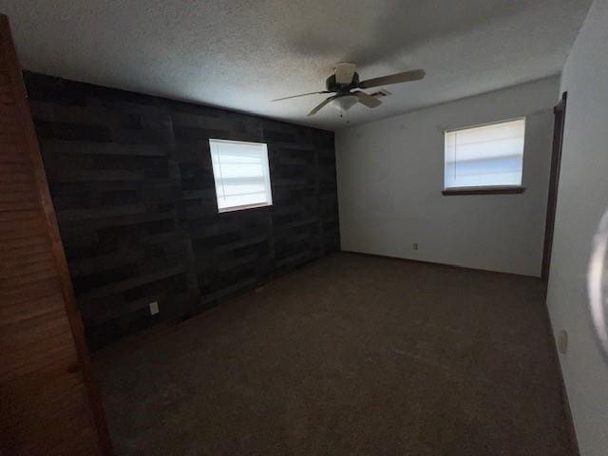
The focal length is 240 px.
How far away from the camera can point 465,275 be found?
129 inches

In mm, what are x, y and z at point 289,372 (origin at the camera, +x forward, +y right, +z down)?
(1809, -109, 1070)

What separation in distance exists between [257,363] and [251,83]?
2.38m

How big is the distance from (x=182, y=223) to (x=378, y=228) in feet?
10.2

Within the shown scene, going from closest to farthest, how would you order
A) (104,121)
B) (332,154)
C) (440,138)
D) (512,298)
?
(104,121) < (512,298) < (440,138) < (332,154)

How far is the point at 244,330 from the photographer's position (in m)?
2.41

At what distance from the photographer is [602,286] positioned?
708mm

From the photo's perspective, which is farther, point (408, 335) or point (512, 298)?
point (512, 298)

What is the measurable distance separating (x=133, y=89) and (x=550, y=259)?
4264 millimetres

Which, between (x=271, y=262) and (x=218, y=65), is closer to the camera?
(x=218, y=65)

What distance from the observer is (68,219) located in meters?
1.93

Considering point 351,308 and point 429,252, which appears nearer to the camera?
point 351,308

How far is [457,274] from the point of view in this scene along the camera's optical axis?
3373mm

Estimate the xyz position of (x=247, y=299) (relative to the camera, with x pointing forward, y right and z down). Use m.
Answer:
(3.09, -0.71, 0.90)

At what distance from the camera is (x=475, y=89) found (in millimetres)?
2836

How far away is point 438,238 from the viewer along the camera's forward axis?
368 centimetres

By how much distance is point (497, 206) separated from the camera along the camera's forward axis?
313cm

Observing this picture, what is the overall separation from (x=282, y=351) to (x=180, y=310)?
50.4 inches

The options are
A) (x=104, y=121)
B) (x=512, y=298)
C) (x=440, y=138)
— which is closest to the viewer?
(x=104, y=121)

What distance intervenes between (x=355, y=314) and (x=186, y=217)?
2067mm

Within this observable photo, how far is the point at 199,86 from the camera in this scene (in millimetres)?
2199

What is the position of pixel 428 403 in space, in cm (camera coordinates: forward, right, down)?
(148, 76, 106)

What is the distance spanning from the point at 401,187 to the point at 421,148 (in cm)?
63
